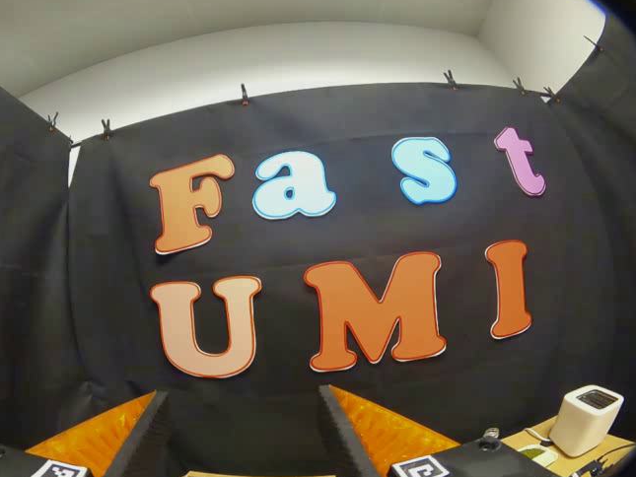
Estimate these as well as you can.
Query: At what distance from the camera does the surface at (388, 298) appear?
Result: 78.4cm
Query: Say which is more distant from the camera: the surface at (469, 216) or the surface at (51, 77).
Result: the surface at (51, 77)
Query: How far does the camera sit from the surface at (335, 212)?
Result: 85.7cm
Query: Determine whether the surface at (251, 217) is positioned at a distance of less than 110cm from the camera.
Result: yes
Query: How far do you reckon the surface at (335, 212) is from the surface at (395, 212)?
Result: 16.8cm
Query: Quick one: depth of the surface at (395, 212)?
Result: 85.0cm
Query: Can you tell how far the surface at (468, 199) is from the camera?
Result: 85.4cm
